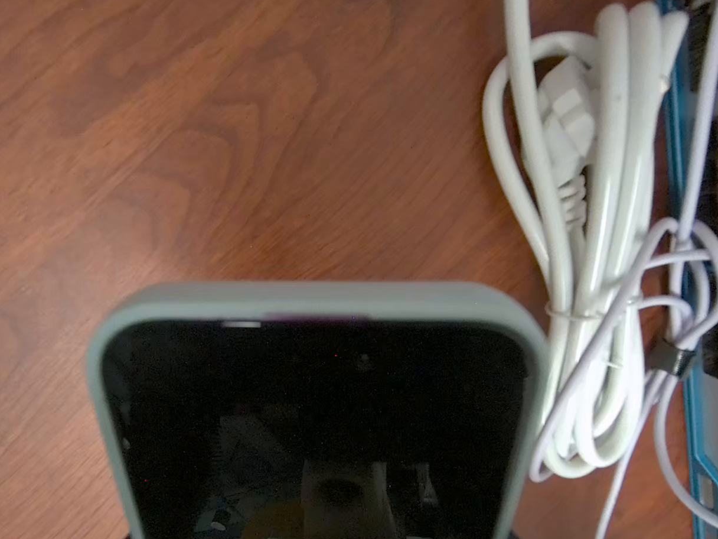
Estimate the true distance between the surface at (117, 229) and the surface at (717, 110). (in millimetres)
226 millimetres.
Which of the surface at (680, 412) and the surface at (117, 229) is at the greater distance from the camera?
The surface at (680, 412).
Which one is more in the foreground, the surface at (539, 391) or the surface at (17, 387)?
The surface at (539, 391).
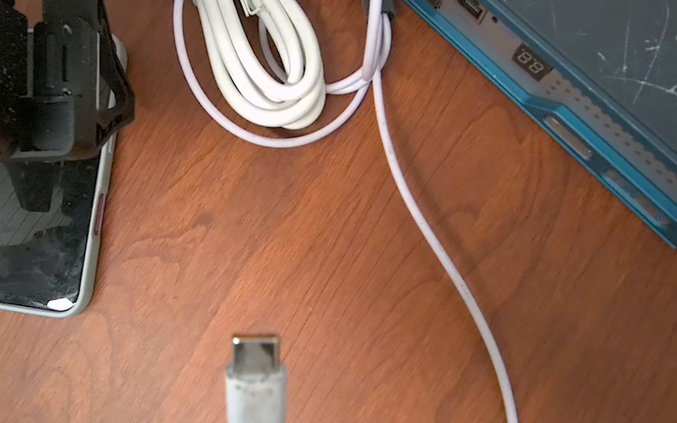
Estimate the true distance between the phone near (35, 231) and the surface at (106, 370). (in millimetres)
80 millimetres.
